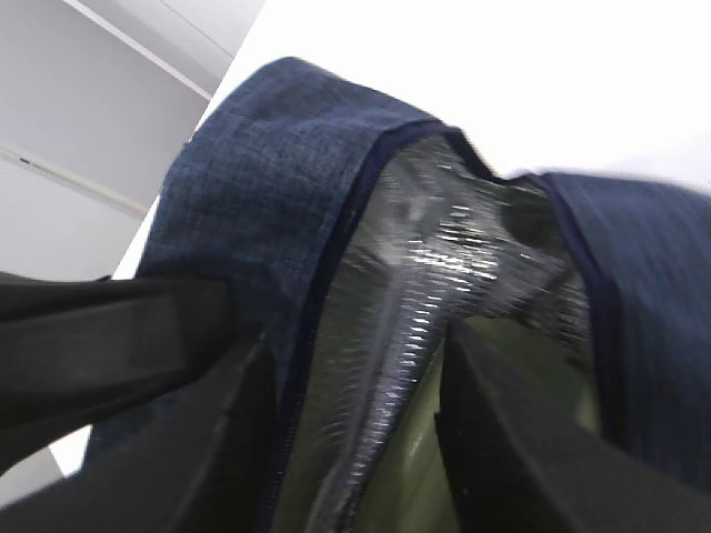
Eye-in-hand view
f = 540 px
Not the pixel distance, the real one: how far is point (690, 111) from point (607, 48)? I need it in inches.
3.1 inches
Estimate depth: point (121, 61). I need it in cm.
126.1 centimeters
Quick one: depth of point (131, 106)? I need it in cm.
129.7 centimeters
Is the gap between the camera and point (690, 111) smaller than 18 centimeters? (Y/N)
N
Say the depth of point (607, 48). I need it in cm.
36.6 centimeters
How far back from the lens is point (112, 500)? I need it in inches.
2.4 inches
